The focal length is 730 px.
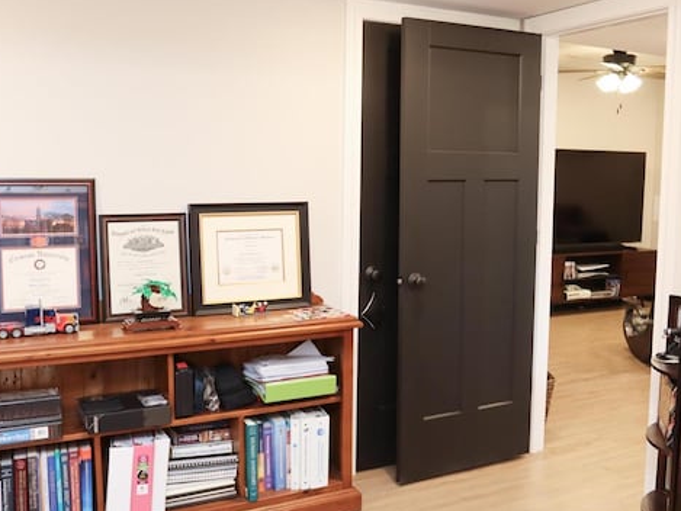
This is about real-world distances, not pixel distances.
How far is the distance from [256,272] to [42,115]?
3.23 feet

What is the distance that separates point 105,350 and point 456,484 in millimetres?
1717

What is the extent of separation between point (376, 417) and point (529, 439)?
0.83 meters

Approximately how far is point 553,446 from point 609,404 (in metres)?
0.86

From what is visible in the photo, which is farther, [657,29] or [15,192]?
[657,29]

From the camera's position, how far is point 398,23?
3.16 m

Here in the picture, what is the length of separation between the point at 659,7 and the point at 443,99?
0.91 m

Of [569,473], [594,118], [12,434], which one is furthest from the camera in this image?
[594,118]

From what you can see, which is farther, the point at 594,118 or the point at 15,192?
the point at 594,118

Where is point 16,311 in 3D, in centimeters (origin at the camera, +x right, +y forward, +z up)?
(-115, 260, -20)

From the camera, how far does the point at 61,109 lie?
266 cm

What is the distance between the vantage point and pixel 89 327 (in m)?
2.66

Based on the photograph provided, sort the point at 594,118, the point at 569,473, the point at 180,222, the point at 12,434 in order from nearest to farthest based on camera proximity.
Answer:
1. the point at 12,434
2. the point at 180,222
3. the point at 569,473
4. the point at 594,118

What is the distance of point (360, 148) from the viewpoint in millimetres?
3174

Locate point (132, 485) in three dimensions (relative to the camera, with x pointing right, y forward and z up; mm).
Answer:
(-736, 2604, -816)

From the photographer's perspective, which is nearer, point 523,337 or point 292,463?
point 292,463

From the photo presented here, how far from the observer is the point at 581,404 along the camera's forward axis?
4420 millimetres

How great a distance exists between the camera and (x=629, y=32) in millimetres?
3670

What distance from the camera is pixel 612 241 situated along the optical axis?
286 inches

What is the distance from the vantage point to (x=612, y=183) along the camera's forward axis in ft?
23.6

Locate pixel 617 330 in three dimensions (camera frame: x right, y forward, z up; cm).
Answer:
(247, 645, -66)

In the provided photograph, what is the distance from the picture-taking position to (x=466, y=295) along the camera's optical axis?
3.32 metres

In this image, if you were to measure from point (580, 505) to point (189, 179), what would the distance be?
83.5 inches
